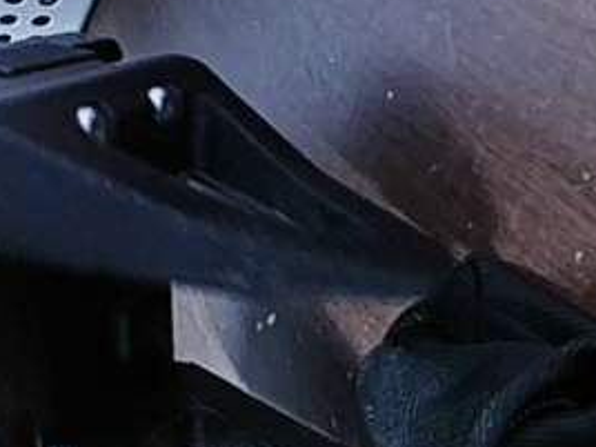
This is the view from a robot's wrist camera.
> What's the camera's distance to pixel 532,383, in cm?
9.6 cm
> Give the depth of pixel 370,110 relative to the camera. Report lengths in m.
0.149 m
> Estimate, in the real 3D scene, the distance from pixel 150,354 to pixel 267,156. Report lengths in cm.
6.7 cm
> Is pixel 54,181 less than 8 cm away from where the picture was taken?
Nope
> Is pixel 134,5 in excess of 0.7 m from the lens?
Nope
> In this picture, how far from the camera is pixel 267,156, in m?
0.137 m
